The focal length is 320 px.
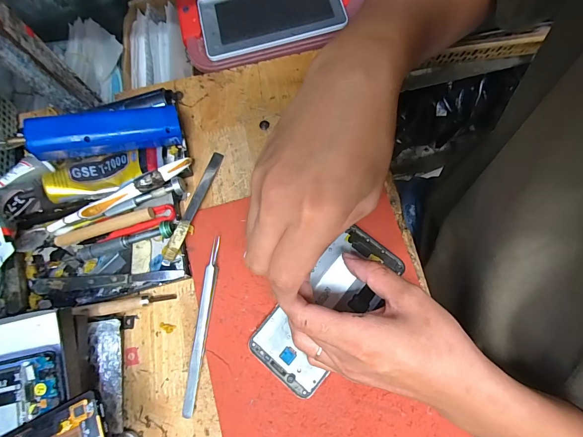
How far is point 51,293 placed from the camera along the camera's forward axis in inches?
11.70

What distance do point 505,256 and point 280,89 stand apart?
277 millimetres

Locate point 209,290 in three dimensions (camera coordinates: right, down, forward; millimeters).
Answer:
(-75, 66, 297)

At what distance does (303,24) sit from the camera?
1.344 feet

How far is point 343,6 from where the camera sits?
1.367 feet

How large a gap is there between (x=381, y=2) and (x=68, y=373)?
33.7 cm

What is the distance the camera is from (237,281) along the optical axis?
309mm

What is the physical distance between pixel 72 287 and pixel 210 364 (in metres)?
0.146

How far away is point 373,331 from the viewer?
0.213m

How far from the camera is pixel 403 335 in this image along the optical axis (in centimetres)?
21.5

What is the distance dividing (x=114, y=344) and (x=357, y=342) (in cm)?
21.3

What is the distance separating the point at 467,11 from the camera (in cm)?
24.4

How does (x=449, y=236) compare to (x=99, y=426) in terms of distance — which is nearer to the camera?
(x=99, y=426)

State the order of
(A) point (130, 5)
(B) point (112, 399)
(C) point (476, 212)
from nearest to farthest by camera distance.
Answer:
1. (B) point (112, 399)
2. (C) point (476, 212)
3. (A) point (130, 5)

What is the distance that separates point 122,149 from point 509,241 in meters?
0.359

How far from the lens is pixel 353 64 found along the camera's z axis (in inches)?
7.18

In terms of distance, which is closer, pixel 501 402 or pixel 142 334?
pixel 501 402

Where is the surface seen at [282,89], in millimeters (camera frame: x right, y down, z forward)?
(-10, -146, 365)

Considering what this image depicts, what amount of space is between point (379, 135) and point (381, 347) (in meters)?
0.135

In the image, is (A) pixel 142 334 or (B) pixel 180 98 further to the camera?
(B) pixel 180 98

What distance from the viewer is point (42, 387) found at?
0.758 ft

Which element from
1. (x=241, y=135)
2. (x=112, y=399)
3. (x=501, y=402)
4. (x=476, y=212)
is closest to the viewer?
(x=501, y=402)

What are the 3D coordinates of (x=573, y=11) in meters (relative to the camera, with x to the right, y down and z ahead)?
(0.190, -0.139, 0.217)
